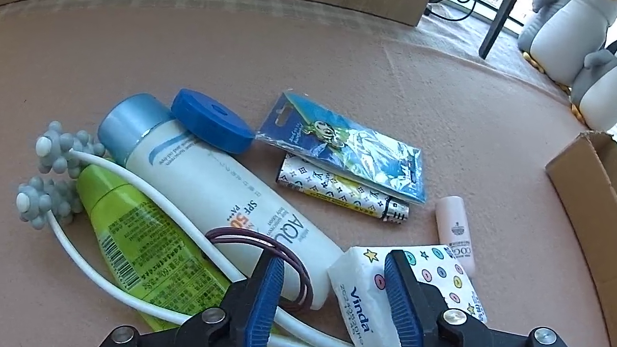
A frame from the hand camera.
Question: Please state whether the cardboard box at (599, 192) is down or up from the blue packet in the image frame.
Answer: down

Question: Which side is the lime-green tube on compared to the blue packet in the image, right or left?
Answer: left

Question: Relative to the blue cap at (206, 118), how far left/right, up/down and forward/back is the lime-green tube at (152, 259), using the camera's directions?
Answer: left 0.017 m; down 0.061 m; back 0.022 m

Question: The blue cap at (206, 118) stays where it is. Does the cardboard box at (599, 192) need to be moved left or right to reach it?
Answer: left

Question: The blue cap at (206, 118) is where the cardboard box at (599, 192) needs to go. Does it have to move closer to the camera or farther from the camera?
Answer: closer

